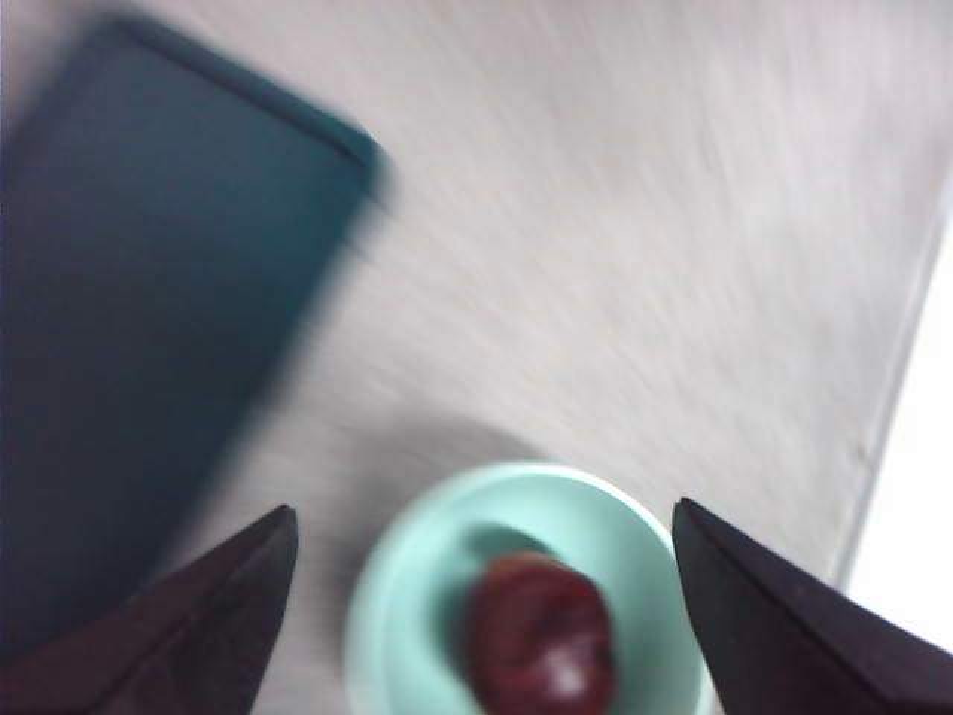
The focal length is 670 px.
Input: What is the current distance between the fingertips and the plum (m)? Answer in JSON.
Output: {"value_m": 0.119}
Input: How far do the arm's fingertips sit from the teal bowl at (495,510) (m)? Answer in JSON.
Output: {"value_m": 0.150}
